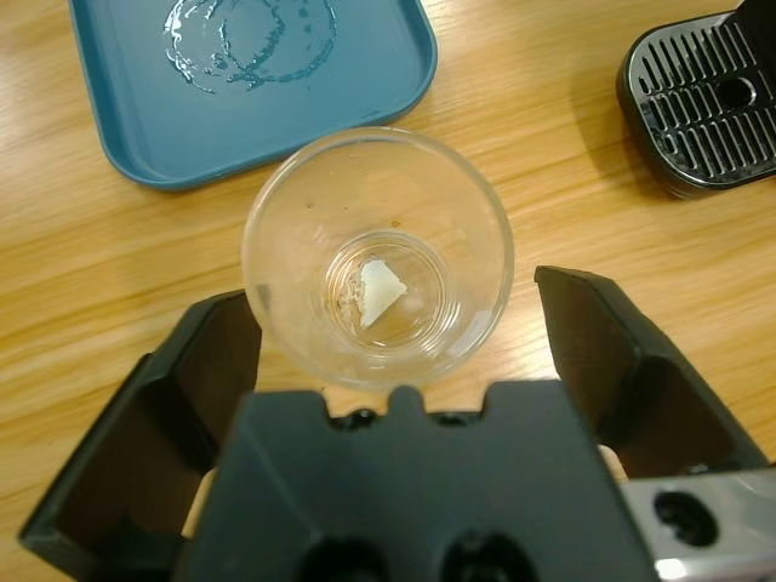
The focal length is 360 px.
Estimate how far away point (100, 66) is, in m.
0.182
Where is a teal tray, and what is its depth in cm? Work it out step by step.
Position in the image: (157, 135)
Edge pixels: (90, 95), (423, 95)
Apparent size = 423 − 90 = 333 px
Actual size ≈ 16.6 cm
Distance = focal length × actual size ÷ apparent size = 360 × 16.6 ÷ 333 = 17.9 cm
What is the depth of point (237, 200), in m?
0.180
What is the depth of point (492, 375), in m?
0.175
